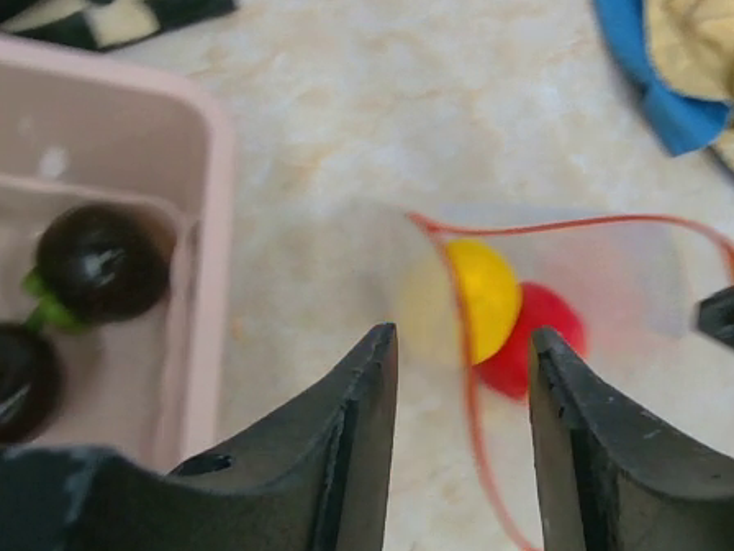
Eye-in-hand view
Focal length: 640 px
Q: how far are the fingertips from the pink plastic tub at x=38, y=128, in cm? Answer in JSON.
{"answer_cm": 26.0}
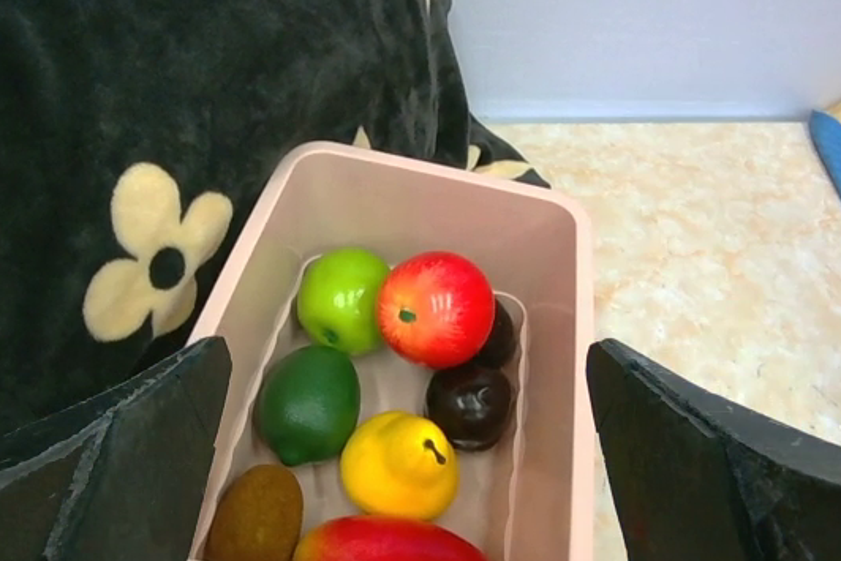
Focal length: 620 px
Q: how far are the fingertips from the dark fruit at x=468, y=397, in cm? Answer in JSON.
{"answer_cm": 27.9}
